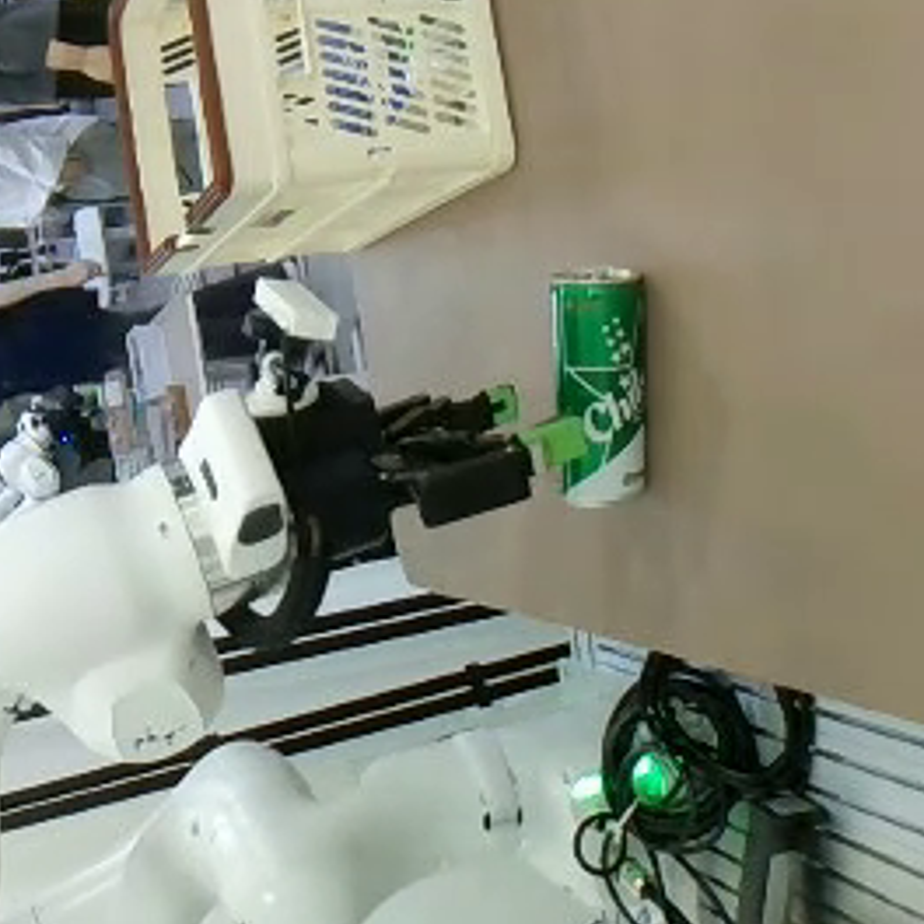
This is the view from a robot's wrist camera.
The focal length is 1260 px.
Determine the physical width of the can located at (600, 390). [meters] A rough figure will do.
Approx. 0.05 meters.

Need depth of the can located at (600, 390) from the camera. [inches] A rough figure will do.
Approx. 28 inches.

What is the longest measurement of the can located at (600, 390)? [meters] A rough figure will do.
Approx. 0.14 meters.

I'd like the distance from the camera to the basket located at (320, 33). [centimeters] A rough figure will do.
Approx. 74 centimeters.

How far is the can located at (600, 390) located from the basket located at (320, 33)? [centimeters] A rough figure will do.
Approx. 30 centimeters.

